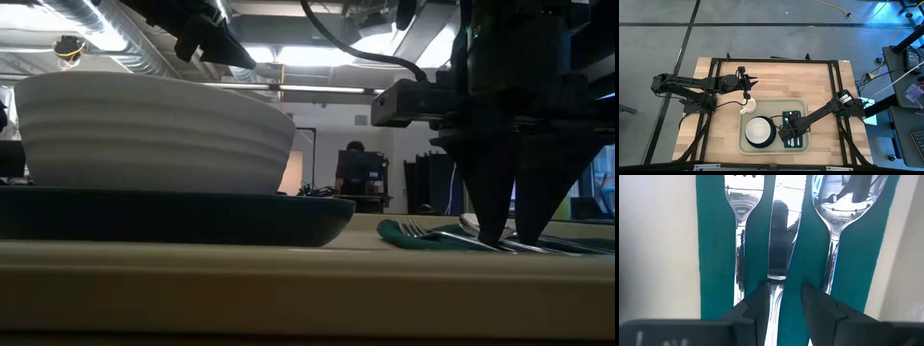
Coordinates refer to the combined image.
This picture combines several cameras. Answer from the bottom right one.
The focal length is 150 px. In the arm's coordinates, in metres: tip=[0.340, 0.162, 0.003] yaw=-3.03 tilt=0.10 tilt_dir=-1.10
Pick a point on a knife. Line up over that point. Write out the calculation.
Knife: pixel (779, 237)
Going straight down, the gripper lands at: (785, 286)
Gap right in the image: about -0.006 m
Gap up in the image: about 0.036 m
Image right, in the arm's axes = (cos(yaw), sin(yaw)) = (cos(-3.03), sin(-3.03)) = (-0.994, -0.111)
Image up, in the arm's axes = (-sin(yaw), cos(yaw)) = (0.111, -0.994)
Move = gap right * image right + gap up * image up = -0.006 * (-0.994, -0.111) + 0.036 * (0.111, -0.994) = (0.010, -0.035) m
New position = tip + move = (0.340, 0.162) + (0.010, -0.035) = (0.350, 0.127) m
Length of the move = sqrt(0.010^2 + (-0.035)^2) = 0.036 m
Lined up before the move (within 0.02 m)? 0.036 >= 0.02, so no
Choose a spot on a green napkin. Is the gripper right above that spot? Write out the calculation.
Green napkin: pixel (714, 246)
Going straight down, the gripper lands at: (785, 286)
Gap right in the image: about -0.049 m
Gap up in the image: about 0.029 m
Image right, in the arm's axes = (cos(yaw), sin(yaw)) = (cos(-3.03), sin(-3.03)) = (-0.994, -0.111)
Image up, in the arm's axes = (-sin(yaw), cos(yaw)) = (0.111, -0.994)
Move = gap right * image right + gap up * image up = -0.049 * (-0.994, -0.111) + 0.029 * (0.111, -0.994) = (0.052, -0.023) m
New position = tip + move = (0.340, 0.162) + (0.052, -0.023) = (0.392, 0.139) m
Length of the move = sqrt(0.052^2 + (-0.023)^2) = 0.057 m
Lined up (within 0.02 m)? 0.057 >= 0.02, so no
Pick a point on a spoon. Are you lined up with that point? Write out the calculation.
Spoon: pixel (836, 207)
Going straight down, the gripper lands at: (785, 286)
Gap right in the image: about 0.029 m
Gap up in the image: about 0.054 m
Image right, in the arm's axes = (cos(yaw), sin(yaw)) = (cos(-3.03), sin(-3.03)) = (-0.994, -0.111)
Image up, in the arm's axes = (-sin(yaw), cos(yaw)) = (0.111, -0.994)
Move = gap right * image right + gap up * image up = 0.029 * (-0.994, -0.111) + 0.054 * (0.111, -0.994) = (-0.023, -0.057) m
New position = tip + move = (0.340, 0.162) + (-0.023, -0.057) = (0.317, 0.105) m
Length of the move = sqrt((-0.023)^2 + (-0.057)^2) = 0.061 m
Lined up (within 0.02 m)? 0.061 >= 0.02, so no
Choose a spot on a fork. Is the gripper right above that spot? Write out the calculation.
Fork: pixel (743, 231)
Going straight down, the gripper lands at: (785, 286)
Gap right in the image: about -0.029 m
Gap up in the image: about 0.038 m
Image right, in the arm's axes = (cos(yaw), sin(yaw)) = (cos(-3.03), sin(-3.03)) = (-0.994, -0.111)
Image up, in the arm's axes = (-sin(yaw), cos(yaw)) = (0.111, -0.994)
Move = gap right * image right + gap up * image up = -0.029 * (-0.994, -0.111) + 0.038 * (0.111, -0.994) = (0.033, -0.035) m
New position = tip + move = (0.340, 0.162) + (0.033, -0.035) = (0.373, 0.127) m
Length of the move = sqrt(0.033^2 + (-0.035)^2) = 0.048 m
Lined up (within 0.02 m)? 0.048 >= 0.02, so no
